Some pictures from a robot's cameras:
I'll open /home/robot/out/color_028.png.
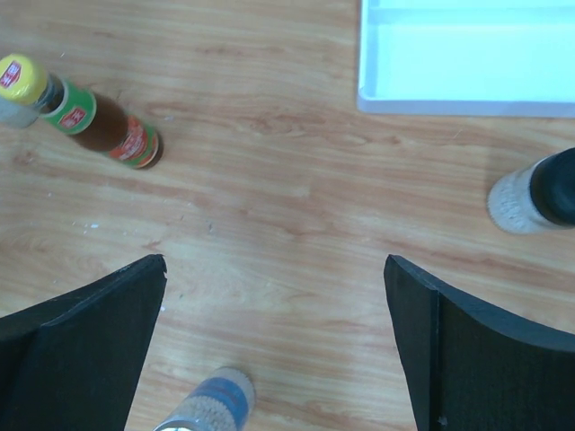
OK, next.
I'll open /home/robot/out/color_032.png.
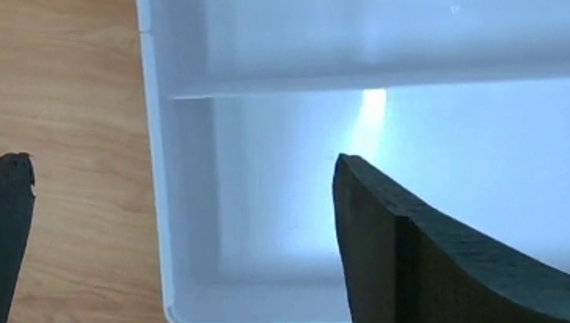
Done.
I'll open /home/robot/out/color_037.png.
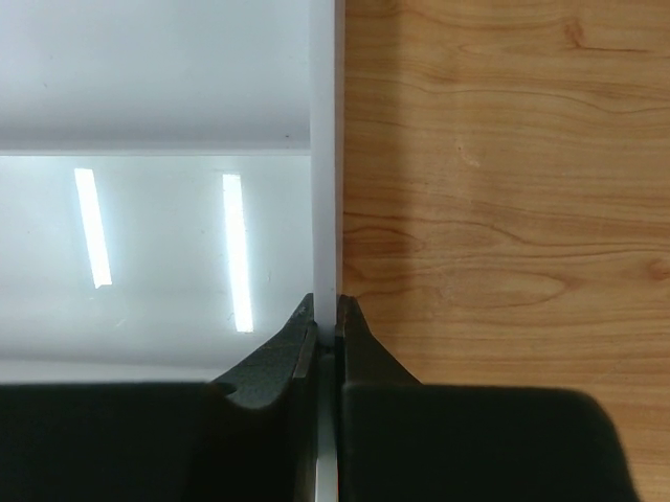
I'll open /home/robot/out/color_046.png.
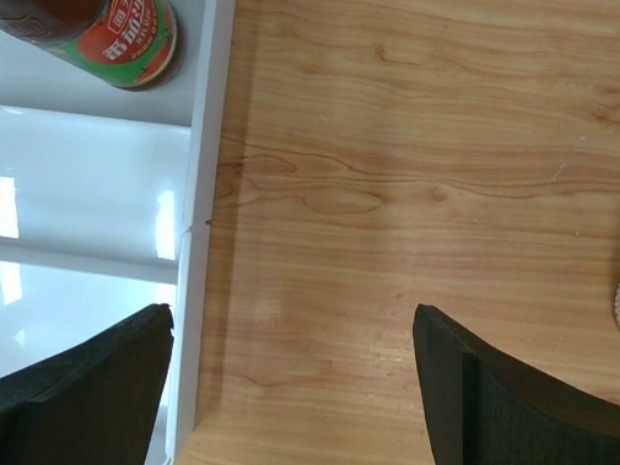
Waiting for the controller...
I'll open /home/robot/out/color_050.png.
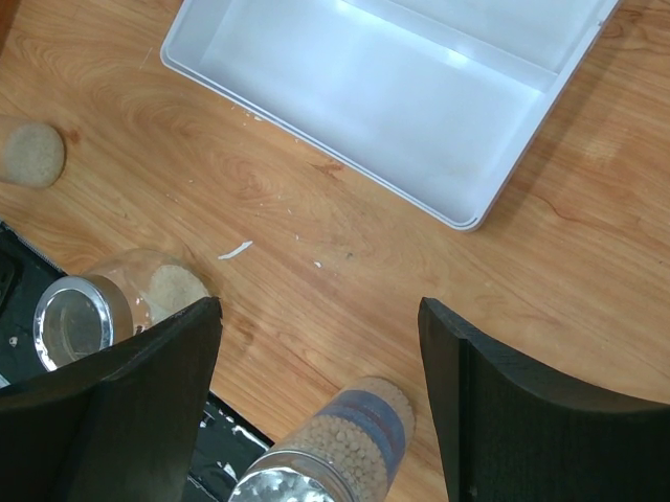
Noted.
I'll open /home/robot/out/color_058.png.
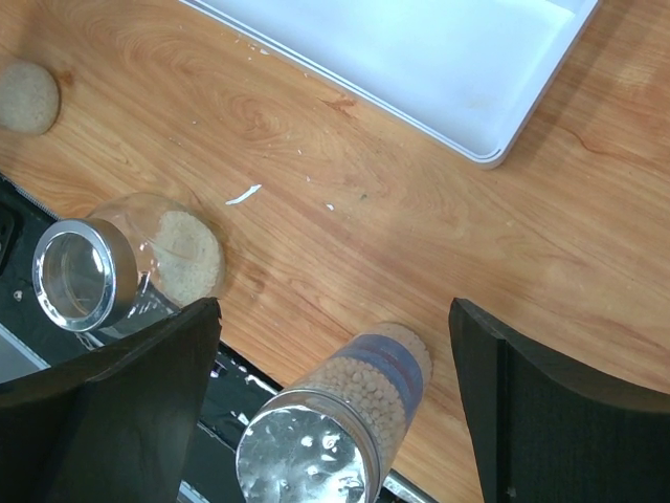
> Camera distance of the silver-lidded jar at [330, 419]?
Roughly 16.7 centimeters.
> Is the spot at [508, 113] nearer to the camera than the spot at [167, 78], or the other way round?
The spot at [508, 113].
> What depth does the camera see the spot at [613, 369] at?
Roughly 26.2 centimeters.
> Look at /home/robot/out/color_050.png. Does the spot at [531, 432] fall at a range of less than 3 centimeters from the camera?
No.
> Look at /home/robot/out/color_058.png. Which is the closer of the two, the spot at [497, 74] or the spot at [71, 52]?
The spot at [497, 74].
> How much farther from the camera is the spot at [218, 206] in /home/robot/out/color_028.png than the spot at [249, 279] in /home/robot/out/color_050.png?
7.7 centimeters.
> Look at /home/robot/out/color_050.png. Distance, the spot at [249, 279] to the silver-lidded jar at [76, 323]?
Roughly 12.3 centimeters.
